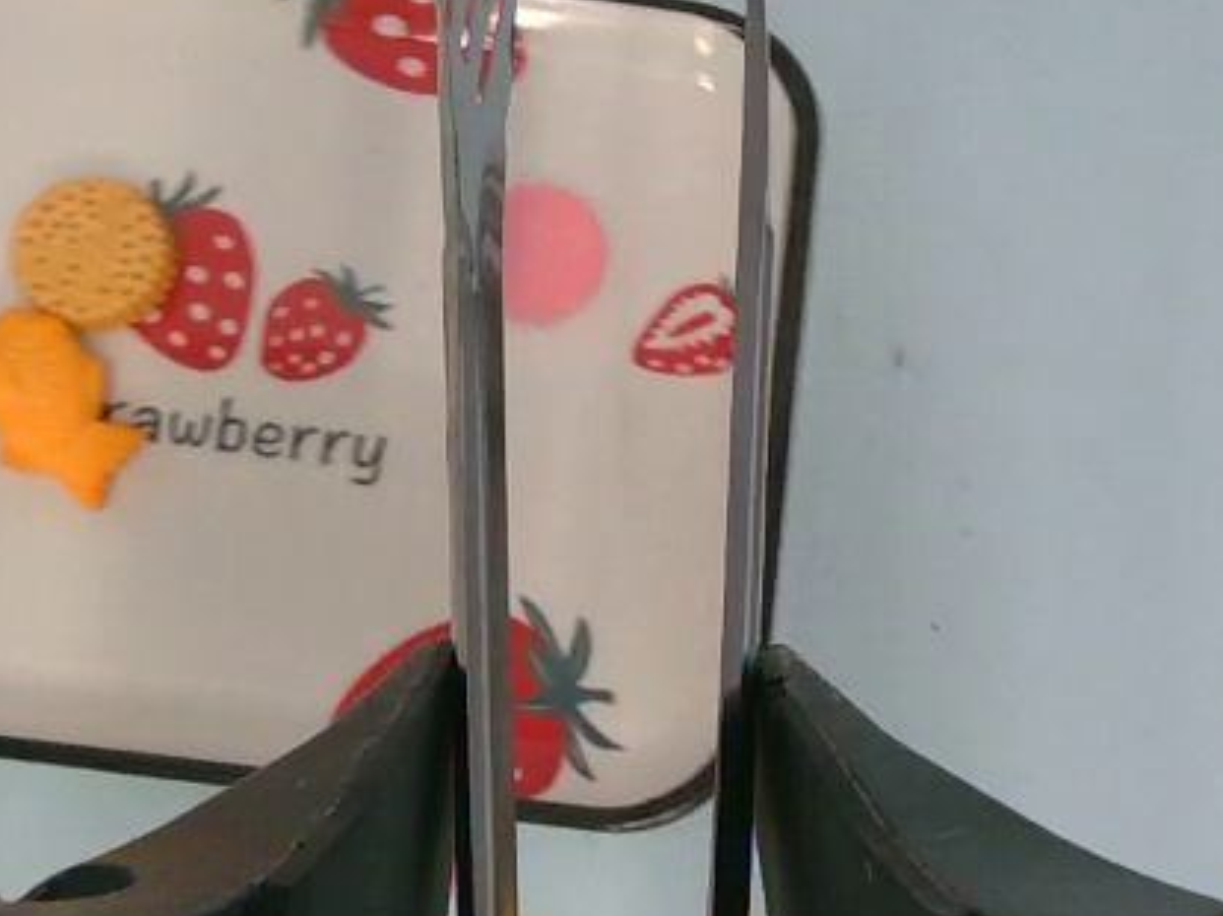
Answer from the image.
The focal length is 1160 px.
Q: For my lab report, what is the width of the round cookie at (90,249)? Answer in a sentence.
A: I'd say 51mm.
